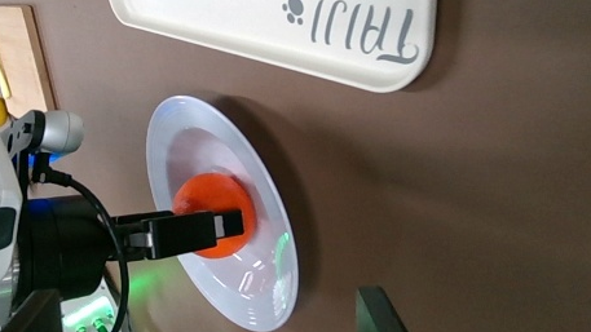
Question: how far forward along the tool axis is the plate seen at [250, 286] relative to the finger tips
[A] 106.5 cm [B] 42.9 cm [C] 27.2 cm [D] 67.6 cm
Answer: C

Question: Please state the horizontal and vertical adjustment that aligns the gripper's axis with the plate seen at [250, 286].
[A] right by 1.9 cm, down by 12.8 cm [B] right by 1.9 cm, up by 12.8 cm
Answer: A

